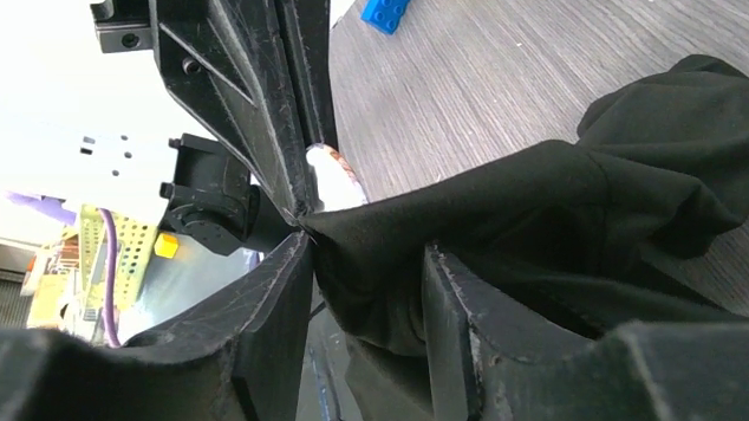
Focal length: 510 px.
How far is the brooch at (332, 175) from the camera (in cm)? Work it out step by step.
Physical span ≈ 1.1 cm
Edge pixels: (316, 180), (353, 171)
Span in the image = sqrt((353 - 316)^2 + (180 - 171)^2) = 38 px
Depth = focal length * physical span / span in the image = 510 * 1.1 / 38 = 14.8 cm
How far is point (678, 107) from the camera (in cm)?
24.0
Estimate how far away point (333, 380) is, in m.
0.418
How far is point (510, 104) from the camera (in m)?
0.368
